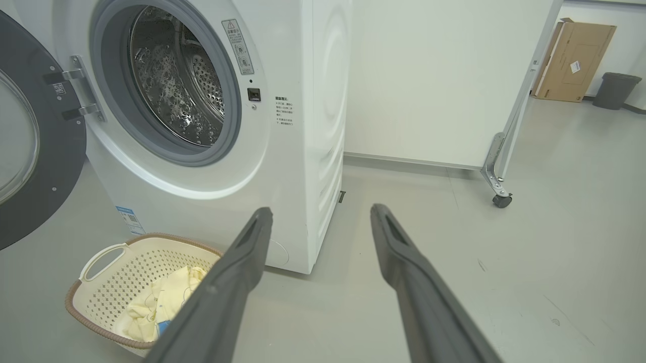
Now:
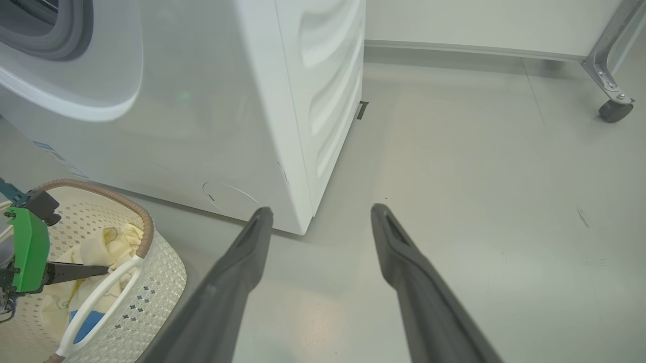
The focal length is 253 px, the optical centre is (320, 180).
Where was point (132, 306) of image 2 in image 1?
hidden
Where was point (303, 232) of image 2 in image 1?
[309, 272]
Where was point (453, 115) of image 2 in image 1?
[401, 202]
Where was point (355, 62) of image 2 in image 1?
[339, 165]
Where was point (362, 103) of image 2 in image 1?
[341, 192]
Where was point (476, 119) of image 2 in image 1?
[416, 205]
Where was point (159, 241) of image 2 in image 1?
hidden
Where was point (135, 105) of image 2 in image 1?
[234, 192]
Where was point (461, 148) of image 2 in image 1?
[406, 224]
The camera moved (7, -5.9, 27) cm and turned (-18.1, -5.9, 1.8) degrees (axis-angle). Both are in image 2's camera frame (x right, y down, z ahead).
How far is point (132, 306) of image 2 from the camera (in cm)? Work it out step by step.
Match in image 1: hidden, so can't triangulate
Depth ≈ 28.1 cm
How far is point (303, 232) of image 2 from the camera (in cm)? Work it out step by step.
Match in image 1: (309, 272)
Lens distortion: small
Corrected for the turn = (309, 272) rotated by (18.1, 5.9, -1.8) degrees = (337, 188)
Disparity in y = 188 − 232 = -44 px
Pixels from centre = 188 − 180 = 8 px
Depth = (focal length × move down − pixels from centre × move ahead) / disparity = (253 × (-5.9) − 8 × 27) / (-44) = (-1492.7 − 216) / (-44) = -1708.7 / (-44) = 38.8 cm
